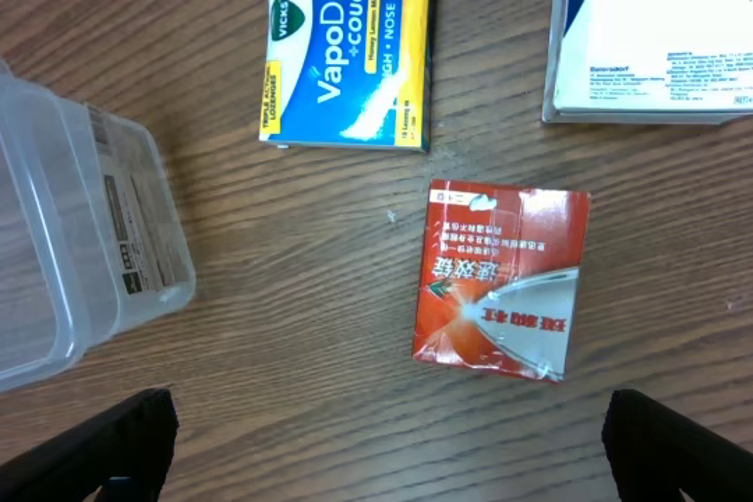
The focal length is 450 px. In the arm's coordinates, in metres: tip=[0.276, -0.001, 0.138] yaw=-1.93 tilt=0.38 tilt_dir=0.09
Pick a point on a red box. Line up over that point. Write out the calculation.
Red box: at (504, 230)
Spot straight below the gripper: (427, 302)
Offset right in the picture ≈ 0.034 m
Offset up in the picture ≈ 0.034 m
Picture right, in the arm's axes = (cos(yaw), sin(yaw)) = (cos(-1.93), sin(-1.93)) = (-0.352, -0.936)
Picture up, in the arm's axes = (-sin(yaw), cos(yaw)) = (0.936, -0.352)
Move = offset right · picture right + offset up · picture up = 0.034 · (-0.352, -0.936) + 0.034 · (0.936, -0.352) = (0.020, -0.044) m
Target = tip + move = (0.276, -0.001) + (0.020, -0.044) = (0.296, -0.045) m
Distance to move = √(0.020² + (-0.044)²) = 0.048 m
Lined up before the move (within 0.02 m)? 0.048 ≥ 0.02, so no
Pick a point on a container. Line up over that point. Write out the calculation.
Container: at (67, 265)
Spot straight below the gripper: (427, 302)
Offset right in the picture ≈ -0.131 m
Offset up in the picture ≈ 0.021 m
Picture right, in the arm's axes = (cos(yaw), sin(yaw)) = (cos(-1.93), sin(-1.93)) = (-0.352, -0.936)
Picture up, in the arm's axes = (-sin(yaw), cos(yaw)) = (0.936, -0.352)
Move = offset right · picture right + offset up · picture up = -0.131 · (-0.352, -0.936) + 0.021 · (0.936, -0.352) = (0.066, 0.115) m
Target = tip + move = (0.276, -0.001) + (0.066, 0.115) = (0.342, 0.114) m
Distance to move = √(0.066² + 0.115²) = 0.133 m
Lined up before the move (within 0.02 m)? 0.133 ≥ 0.02, so no
